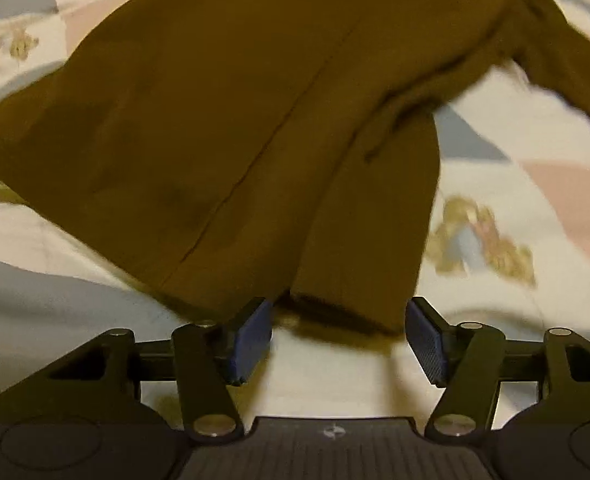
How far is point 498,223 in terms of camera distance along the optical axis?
0.847 ft

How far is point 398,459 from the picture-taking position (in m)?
0.051

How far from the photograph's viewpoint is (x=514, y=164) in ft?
0.935

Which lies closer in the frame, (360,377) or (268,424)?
(268,424)

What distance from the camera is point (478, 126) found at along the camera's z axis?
0.297m

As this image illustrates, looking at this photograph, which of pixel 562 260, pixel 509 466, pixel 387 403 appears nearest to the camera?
pixel 509 466

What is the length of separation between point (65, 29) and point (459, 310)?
0.473m

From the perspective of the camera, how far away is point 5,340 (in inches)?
8.19

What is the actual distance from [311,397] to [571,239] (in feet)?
0.746

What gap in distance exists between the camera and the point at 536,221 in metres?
0.263

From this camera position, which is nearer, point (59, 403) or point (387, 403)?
point (59, 403)

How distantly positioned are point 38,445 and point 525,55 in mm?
463

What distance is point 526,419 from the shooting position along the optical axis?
0.054 meters

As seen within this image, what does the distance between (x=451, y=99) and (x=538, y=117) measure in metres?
0.094

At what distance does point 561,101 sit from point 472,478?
407 mm

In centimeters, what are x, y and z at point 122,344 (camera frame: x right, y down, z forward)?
(-4.3, 2.5, 9.1)

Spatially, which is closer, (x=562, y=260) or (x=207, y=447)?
(x=207, y=447)

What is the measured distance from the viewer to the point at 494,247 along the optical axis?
0.250m

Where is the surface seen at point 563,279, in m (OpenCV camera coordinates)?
(0.191, 0.031, 0.244)

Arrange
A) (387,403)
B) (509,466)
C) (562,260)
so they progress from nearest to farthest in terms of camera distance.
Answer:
(509,466), (387,403), (562,260)

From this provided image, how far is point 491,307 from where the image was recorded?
0.756 ft

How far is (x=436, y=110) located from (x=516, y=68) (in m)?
0.136

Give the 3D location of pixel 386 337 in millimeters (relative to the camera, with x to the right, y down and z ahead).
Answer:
(50, 55, 217)
